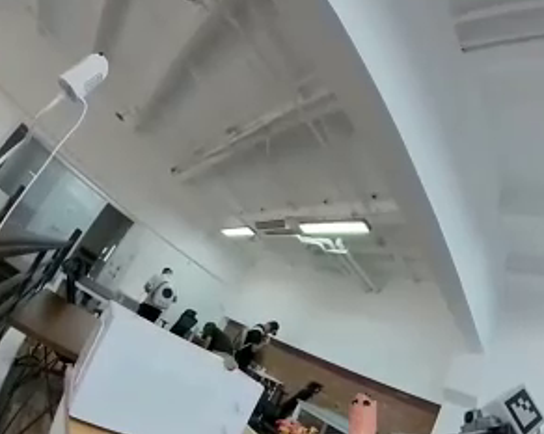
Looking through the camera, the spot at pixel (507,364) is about 203.9 cm away.
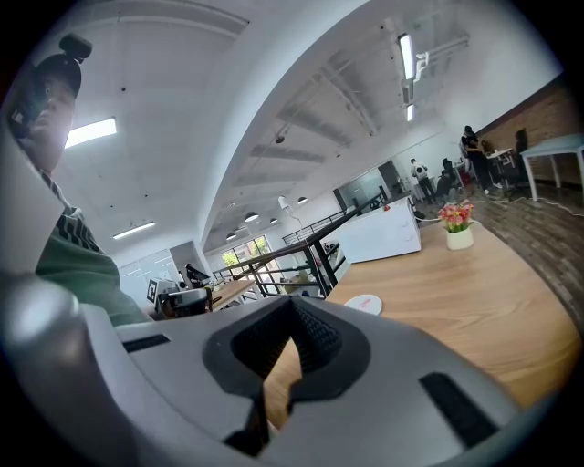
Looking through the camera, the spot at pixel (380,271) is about 60.9 cm away.
